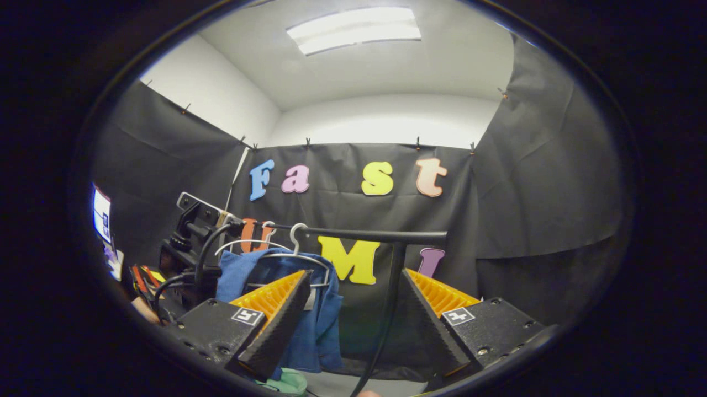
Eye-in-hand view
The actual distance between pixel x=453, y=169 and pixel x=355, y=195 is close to 681 mm.
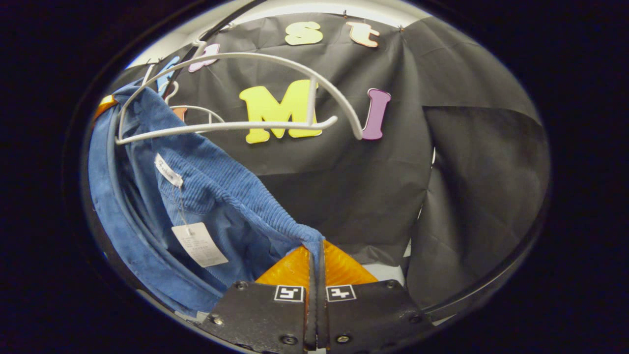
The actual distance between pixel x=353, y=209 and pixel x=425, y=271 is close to 608 mm.
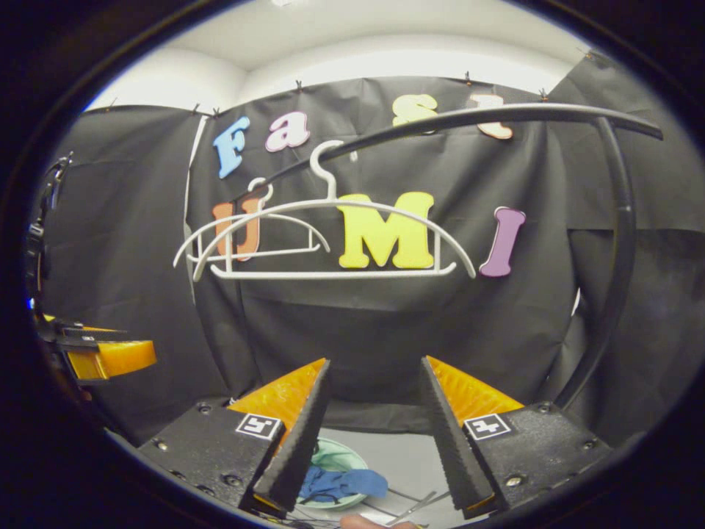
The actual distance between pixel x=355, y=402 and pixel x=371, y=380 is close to 246 mm.
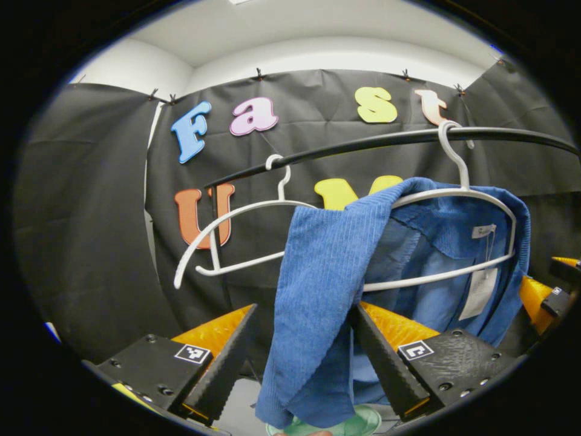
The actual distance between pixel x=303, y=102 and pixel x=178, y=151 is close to 600 mm.
